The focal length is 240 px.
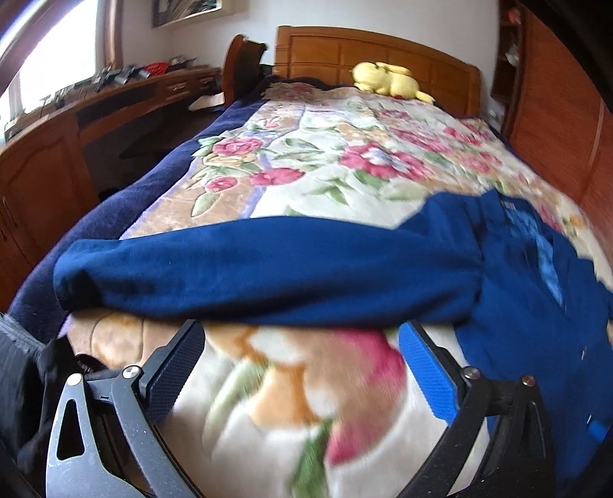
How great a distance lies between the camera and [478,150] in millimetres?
641

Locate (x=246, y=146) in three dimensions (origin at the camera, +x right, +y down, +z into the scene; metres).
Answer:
(-0.119, -0.241, 0.464)

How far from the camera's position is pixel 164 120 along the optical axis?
0.967 m

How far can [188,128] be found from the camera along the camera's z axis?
2.693 ft

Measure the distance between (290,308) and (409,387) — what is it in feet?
0.361

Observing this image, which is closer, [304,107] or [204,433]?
[204,433]

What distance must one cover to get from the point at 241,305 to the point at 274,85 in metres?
1.273

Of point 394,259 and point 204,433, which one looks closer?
point 204,433

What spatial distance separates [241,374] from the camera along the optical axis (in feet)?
0.488

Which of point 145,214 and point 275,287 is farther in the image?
point 145,214

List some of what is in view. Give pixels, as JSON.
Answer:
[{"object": "wooden desk", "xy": [77, 126]}, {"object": "black garment", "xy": [23, 368]}]

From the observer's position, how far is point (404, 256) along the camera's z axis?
19.2 cm

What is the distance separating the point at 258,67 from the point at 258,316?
4.215 feet

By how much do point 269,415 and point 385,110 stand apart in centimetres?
116.5

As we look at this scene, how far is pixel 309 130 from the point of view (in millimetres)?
566

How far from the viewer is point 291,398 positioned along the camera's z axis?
138 millimetres

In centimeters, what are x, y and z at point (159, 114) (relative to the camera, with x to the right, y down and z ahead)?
(-75.5, -76.4, 91.7)

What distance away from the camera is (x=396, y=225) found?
27.2 cm
